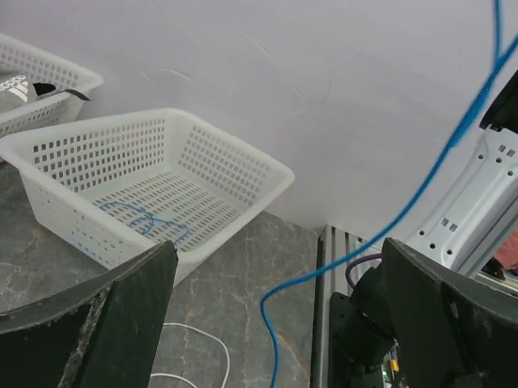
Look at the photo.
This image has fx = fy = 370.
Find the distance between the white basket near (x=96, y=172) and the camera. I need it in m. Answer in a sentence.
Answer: The white basket near (x=96, y=172) appears at a camera distance of 0.532 m.
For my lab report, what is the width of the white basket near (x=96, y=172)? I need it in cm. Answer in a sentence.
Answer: To fit around the white basket near (x=96, y=172), the fingers should spread 26.6 cm.
